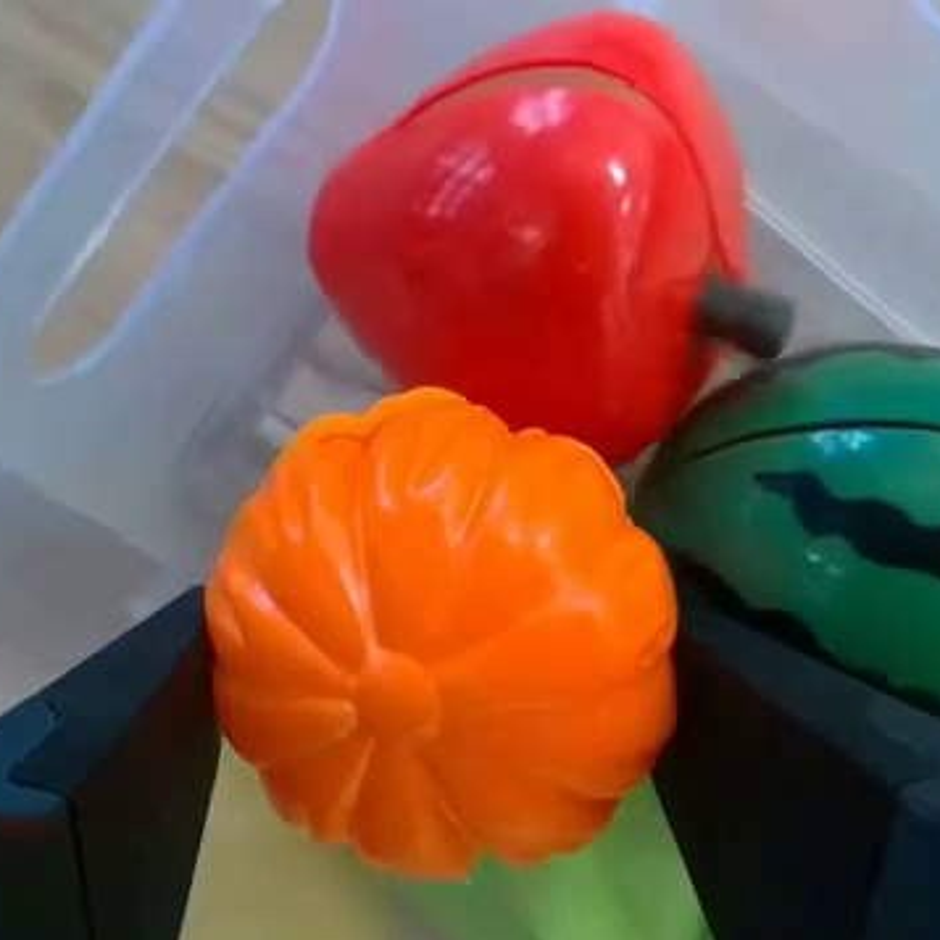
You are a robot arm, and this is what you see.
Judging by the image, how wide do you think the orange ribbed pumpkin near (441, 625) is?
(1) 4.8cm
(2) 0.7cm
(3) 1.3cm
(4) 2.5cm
1
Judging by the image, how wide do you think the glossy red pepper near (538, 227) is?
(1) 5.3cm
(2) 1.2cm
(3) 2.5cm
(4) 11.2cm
1
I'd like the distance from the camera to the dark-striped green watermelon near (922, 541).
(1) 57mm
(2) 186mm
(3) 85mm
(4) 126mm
3
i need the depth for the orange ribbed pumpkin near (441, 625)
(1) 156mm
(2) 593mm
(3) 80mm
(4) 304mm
3
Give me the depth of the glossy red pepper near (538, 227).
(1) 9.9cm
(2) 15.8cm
1
